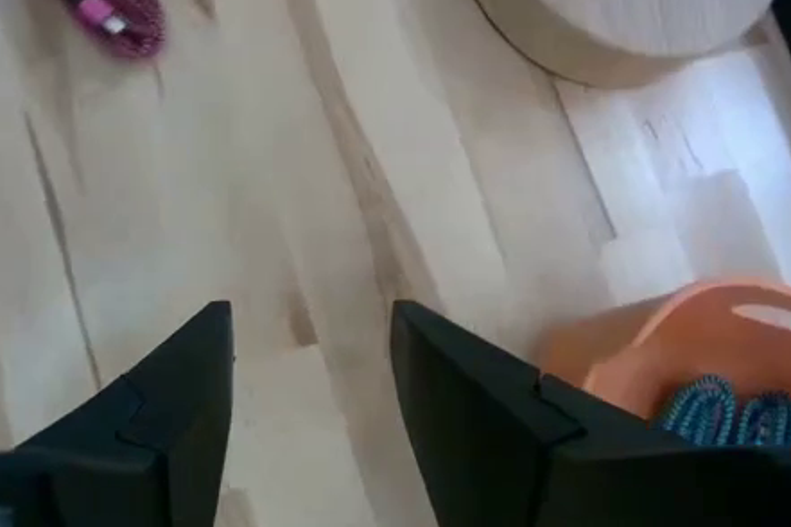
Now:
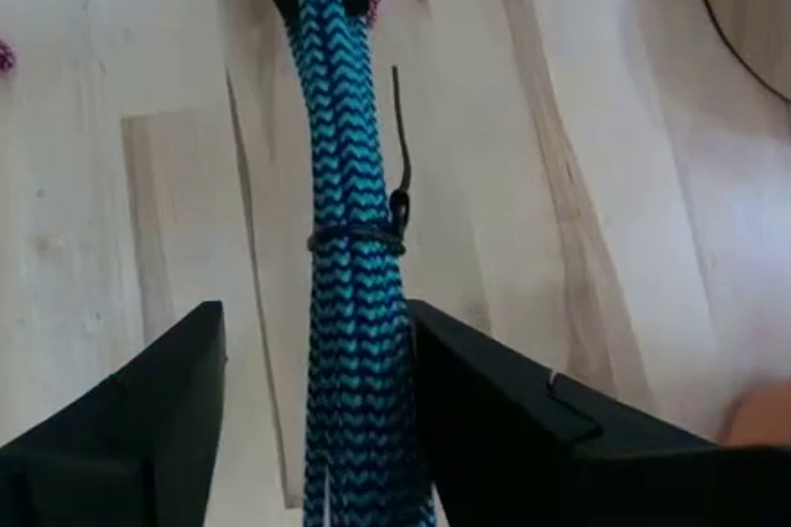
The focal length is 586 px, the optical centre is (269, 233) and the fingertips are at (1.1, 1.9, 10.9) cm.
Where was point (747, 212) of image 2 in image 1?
[528, 176]
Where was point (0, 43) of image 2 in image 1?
out of view
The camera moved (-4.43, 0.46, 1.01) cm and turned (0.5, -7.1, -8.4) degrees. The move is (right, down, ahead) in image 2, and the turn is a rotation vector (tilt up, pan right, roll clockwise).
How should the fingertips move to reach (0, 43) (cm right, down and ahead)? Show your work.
Match in image 1: out of view, so can't triangulate
Depth by eye ≈ 22.7 cm
Right of the camera = (x − centre x) × depth ÷ focal length = (0 − 269) × 22.7 ÷ 586 = -10.4 cm
Down from the camera = (y − centre y) × depth ÷ focal length = (43 − 233) × 22.7 ÷ 586 = -7.4 cm
From the fingertips = (right, down, depth) − fingertips = (-10.4, -7.4, 22.7) − (1.1, 1.9, 10.9) = (-11.5, -9.3, 11.8) cm
Would the fingertips close on that exact spot? no
